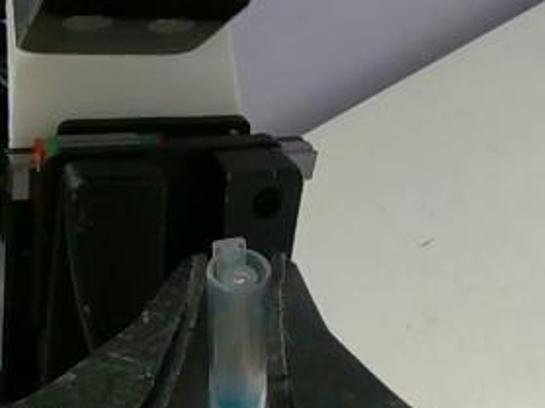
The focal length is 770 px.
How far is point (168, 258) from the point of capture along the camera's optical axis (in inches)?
7.40

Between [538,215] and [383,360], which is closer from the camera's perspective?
[383,360]

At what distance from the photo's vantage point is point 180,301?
4.72 inches

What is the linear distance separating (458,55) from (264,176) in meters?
0.68

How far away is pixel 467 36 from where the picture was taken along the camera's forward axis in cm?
84.8

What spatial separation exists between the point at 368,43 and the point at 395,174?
0.17 meters

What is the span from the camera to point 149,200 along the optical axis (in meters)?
0.17

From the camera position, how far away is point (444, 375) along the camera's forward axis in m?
0.55

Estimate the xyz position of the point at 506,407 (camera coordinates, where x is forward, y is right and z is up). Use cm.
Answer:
(51.8, 15.7, -13.6)

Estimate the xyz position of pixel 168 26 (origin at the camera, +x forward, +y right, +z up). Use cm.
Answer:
(16.5, -2.2, 3.9)

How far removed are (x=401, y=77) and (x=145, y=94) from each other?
691mm

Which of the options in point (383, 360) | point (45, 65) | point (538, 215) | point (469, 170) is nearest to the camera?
point (45, 65)

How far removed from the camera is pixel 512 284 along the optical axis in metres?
0.58

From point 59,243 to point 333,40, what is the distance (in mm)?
655

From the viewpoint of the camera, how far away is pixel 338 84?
0.82 meters

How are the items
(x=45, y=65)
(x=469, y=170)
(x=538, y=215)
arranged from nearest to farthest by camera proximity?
(x=45, y=65), (x=538, y=215), (x=469, y=170)

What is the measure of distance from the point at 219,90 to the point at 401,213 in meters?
0.51

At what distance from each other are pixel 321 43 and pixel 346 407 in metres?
0.73

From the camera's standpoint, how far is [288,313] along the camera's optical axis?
4.49 inches

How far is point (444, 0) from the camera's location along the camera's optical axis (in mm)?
814

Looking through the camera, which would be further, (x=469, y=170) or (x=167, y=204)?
(x=469, y=170)

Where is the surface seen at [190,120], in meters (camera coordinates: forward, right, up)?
(0.191, -0.020, 0.021)
